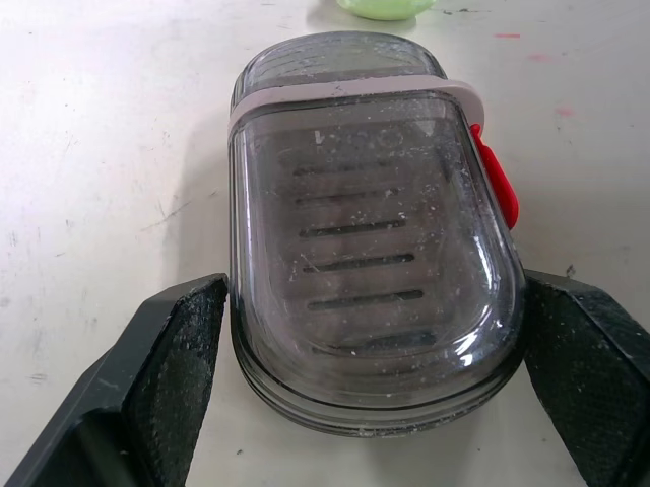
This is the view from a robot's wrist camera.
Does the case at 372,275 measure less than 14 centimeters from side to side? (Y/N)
Y
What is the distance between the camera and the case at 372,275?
The depth is 3.4 inches.
